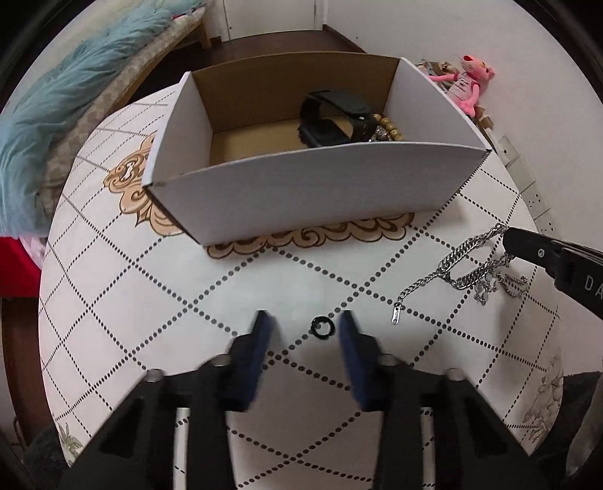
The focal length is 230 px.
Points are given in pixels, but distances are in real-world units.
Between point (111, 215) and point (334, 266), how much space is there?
199 mm

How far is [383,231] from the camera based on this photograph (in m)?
0.148

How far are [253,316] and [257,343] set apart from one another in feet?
0.125

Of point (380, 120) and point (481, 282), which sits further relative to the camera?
point (380, 120)

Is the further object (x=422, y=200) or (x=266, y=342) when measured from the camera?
(x=422, y=200)

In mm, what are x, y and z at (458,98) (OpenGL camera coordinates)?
(465, 470, -451)

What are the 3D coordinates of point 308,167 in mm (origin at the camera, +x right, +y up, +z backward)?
(2, 36, -90)

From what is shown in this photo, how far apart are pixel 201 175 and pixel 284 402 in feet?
0.398

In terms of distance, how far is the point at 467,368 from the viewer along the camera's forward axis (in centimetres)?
11.4

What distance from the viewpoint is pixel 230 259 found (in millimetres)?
141

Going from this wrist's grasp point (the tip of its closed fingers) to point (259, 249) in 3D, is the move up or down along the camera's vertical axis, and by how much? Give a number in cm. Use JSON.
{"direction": "up", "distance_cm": 3.9}

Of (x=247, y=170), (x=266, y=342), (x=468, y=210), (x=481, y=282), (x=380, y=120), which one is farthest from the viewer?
(x=380, y=120)

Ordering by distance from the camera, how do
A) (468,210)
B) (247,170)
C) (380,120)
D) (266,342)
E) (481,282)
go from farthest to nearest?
1. (380,120)
2. (468,210)
3. (481,282)
4. (266,342)
5. (247,170)

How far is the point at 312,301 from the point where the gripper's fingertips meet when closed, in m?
0.010

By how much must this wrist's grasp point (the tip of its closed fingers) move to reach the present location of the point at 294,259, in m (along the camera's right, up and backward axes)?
(-0.005, 0.033, -0.010)

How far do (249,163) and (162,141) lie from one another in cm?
5.3

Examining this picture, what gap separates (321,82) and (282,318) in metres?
0.182

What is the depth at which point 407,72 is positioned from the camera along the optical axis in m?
0.129

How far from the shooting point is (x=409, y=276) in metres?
0.137

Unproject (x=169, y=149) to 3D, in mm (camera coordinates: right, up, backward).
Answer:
(-68, 54, -95)

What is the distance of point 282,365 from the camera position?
0.119 metres

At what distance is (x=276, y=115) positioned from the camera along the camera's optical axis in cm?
17.7

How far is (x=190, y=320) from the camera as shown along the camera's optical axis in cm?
12.7

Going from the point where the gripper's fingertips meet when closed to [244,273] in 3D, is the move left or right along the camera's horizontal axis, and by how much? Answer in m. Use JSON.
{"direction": "left", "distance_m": 0.036}

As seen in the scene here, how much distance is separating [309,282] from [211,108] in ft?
0.530

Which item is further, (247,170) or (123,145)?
(123,145)

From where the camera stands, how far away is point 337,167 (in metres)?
0.094
